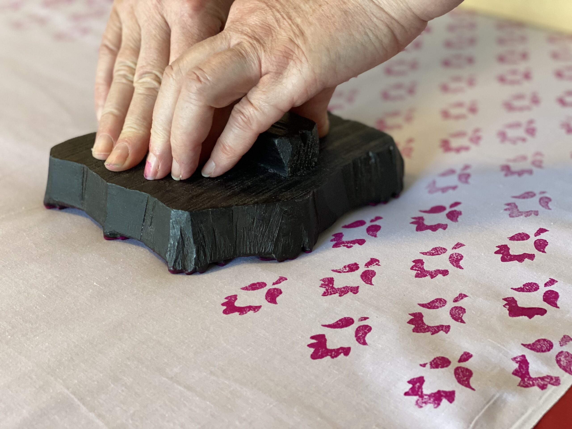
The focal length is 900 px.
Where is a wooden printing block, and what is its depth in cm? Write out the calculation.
Pixel: (238, 196)
Edges: (47, 205), (401, 177)
Apparent span = √((401 - 47)² + (205 - 177)²) = 355 px
True span ≈ 21.0 cm
Distance = focal length × true span / apparent span = 900 × 21.0 / 355 = 53.2 cm
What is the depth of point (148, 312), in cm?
48.0
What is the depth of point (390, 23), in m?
0.519
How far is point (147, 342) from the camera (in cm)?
46.0
